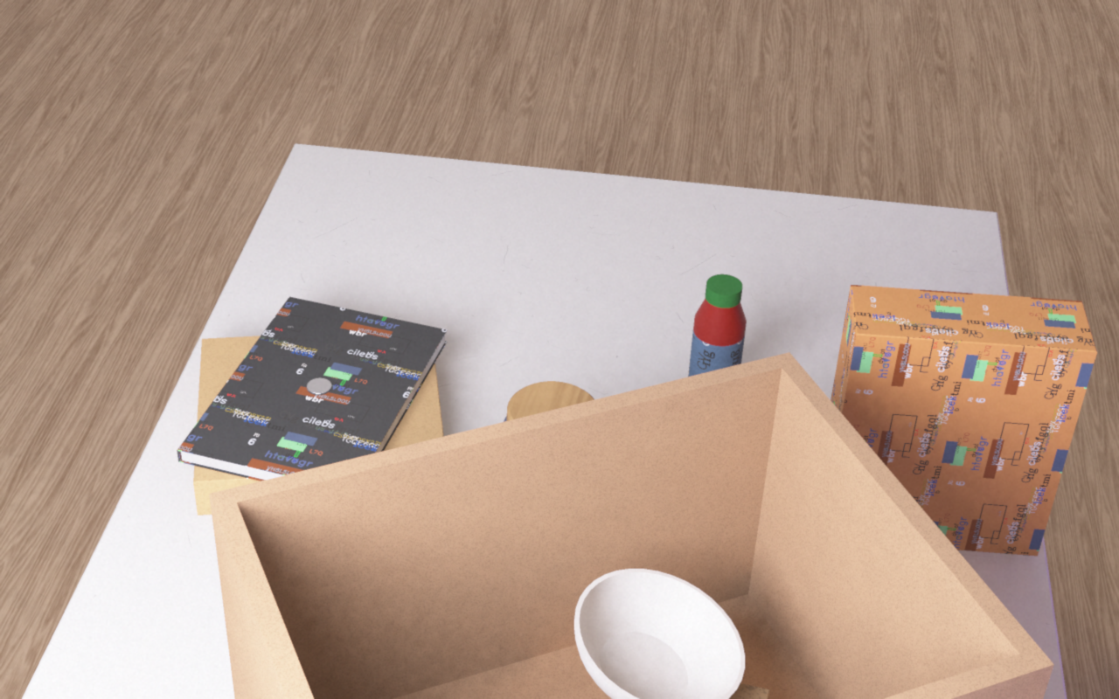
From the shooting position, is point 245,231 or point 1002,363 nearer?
point 1002,363

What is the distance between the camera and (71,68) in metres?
3.154

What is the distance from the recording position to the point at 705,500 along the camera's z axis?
1186mm

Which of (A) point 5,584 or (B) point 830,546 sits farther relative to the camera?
(A) point 5,584

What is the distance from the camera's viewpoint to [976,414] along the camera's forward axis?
1235 mm

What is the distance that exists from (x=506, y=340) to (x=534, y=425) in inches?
17.17

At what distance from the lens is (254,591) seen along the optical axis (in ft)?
3.140

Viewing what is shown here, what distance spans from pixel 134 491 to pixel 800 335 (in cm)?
60.2

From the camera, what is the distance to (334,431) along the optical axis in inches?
52.35

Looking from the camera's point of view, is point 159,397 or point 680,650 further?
point 159,397

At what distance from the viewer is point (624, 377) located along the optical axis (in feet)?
4.838

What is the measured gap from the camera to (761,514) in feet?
3.996

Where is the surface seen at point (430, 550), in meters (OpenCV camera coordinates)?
(-0.084, 0.131, 1.105)

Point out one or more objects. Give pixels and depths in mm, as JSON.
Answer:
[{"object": "coin", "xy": [319, 386], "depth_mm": 1369}, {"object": "book", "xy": [302, 423], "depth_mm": 1336}]

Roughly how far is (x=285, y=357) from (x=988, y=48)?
2307 millimetres

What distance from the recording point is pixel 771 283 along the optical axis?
5.234 feet

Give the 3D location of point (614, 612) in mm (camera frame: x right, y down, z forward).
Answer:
(36, 175, 1128)

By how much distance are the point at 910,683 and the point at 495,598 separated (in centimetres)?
28.4
